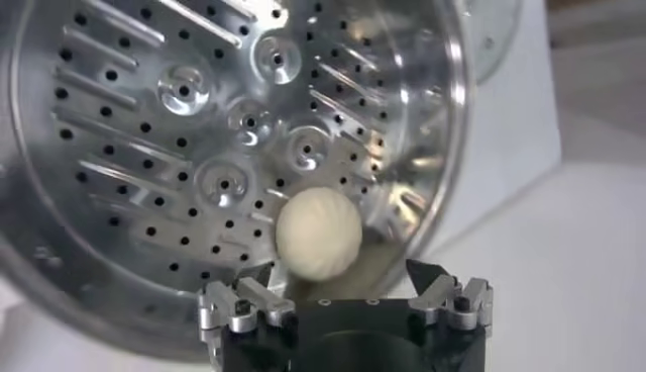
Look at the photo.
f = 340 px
Q: How wide is the baozi from the gripper's point of view, in inches? Round it.
A: Just about 3 inches.
